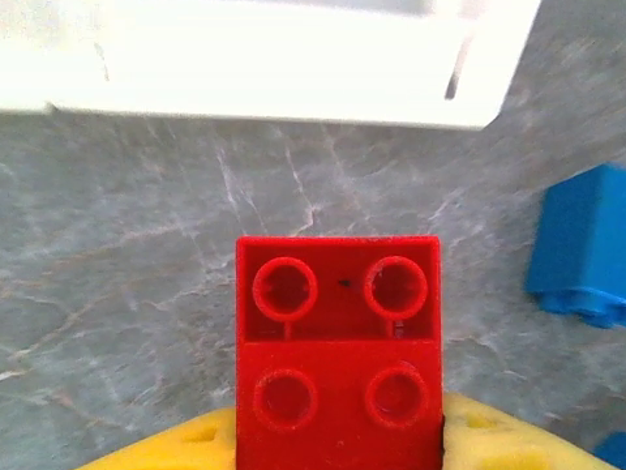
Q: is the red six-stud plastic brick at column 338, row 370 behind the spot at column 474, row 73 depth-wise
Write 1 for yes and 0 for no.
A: 0
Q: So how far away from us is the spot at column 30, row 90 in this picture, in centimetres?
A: roughly 12.6 cm
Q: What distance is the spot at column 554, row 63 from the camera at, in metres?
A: roughly 0.185 m
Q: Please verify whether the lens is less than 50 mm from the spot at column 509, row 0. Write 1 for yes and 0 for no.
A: 0
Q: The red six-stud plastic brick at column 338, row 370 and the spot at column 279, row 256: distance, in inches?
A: roughly 0.8 in
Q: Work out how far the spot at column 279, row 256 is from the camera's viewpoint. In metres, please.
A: roughly 0.080 m
